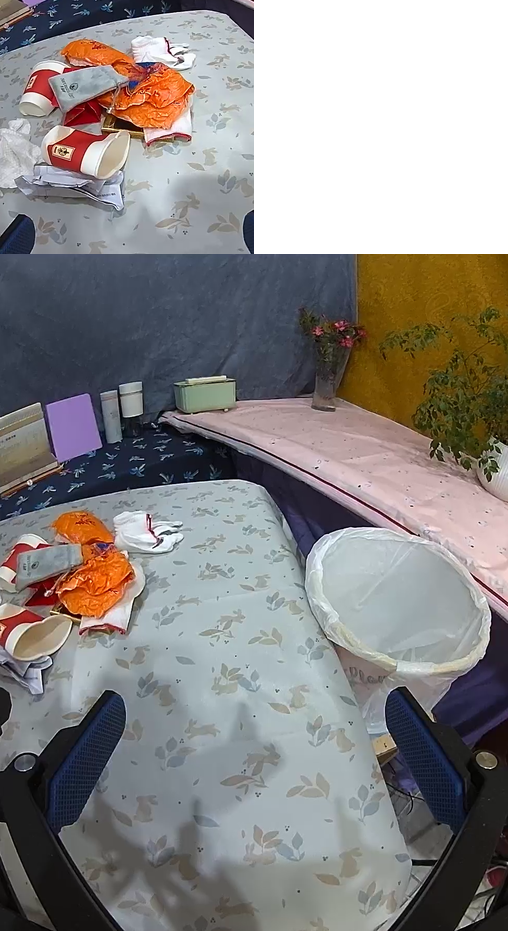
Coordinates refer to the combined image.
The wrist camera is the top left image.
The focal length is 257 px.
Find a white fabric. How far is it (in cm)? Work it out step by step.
Pixel: (161, 52)
Edges: (130, 46), (195, 59)
Size in pixels = √((195 − 130)² + (59 − 46)²) = 66 px
True size ≈ 10.9 cm
Distance from the camera = focal length × true size / size in pixels = 257 × 10.9 / 66 = 42.4 cm
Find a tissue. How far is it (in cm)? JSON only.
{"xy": [11, 152], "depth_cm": 28.8}
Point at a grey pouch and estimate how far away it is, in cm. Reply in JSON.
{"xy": [82, 85], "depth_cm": 33.3}
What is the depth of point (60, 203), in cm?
27.6
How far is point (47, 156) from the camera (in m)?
0.270
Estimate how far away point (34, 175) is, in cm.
25.2
